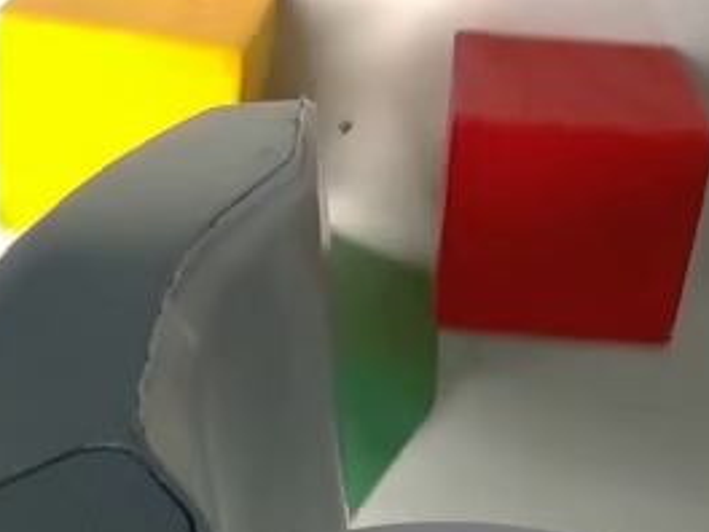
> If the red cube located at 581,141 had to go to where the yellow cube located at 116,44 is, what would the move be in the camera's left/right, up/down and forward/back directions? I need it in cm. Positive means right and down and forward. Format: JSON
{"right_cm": -7.0, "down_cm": -1.5, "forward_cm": 0.5}
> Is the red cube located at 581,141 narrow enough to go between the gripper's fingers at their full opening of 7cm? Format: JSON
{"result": true}
